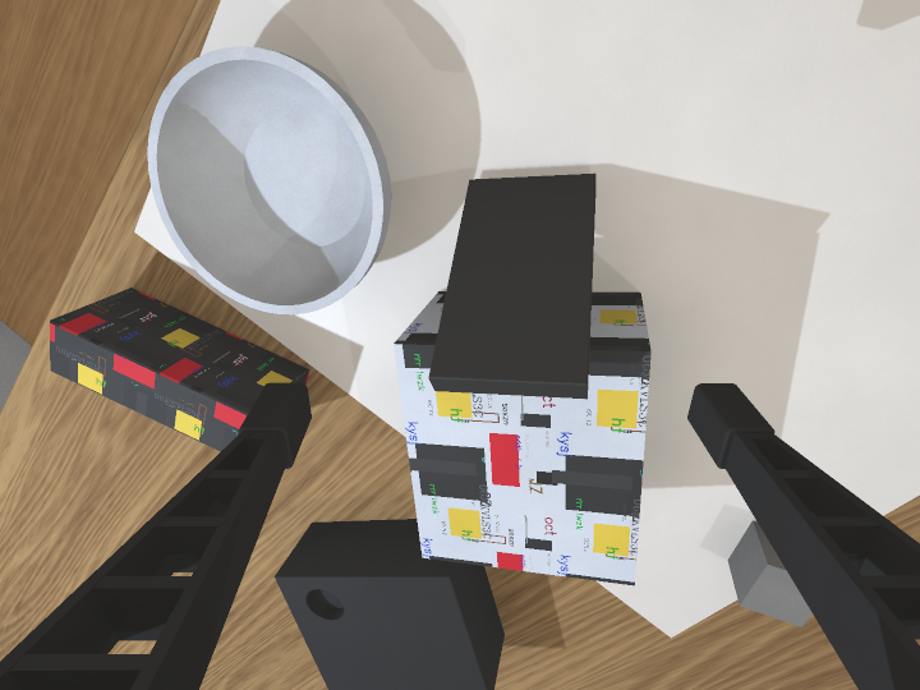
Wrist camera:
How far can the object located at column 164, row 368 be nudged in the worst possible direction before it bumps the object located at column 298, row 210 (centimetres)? 4.8
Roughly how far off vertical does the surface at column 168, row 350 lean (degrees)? 0
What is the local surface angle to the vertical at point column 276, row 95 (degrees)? 45
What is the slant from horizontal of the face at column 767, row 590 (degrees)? 0
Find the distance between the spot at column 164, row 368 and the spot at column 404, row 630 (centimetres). 19.3
